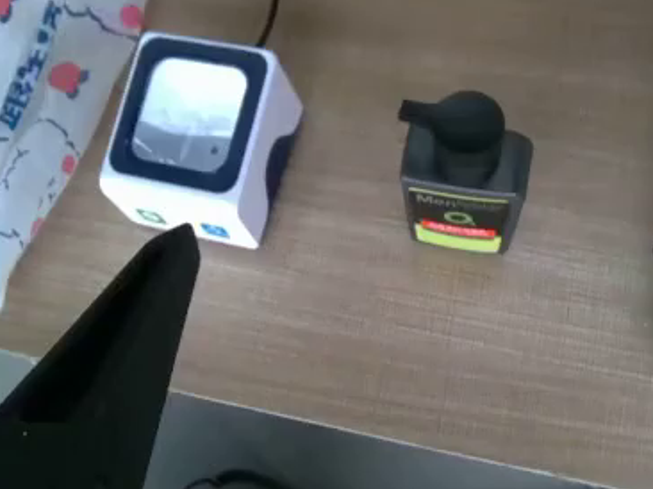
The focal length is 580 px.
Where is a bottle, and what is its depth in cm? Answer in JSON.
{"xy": [464, 170], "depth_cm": 29.0}
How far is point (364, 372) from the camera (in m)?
0.38
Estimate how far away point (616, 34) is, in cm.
44.2
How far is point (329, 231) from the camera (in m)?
0.42
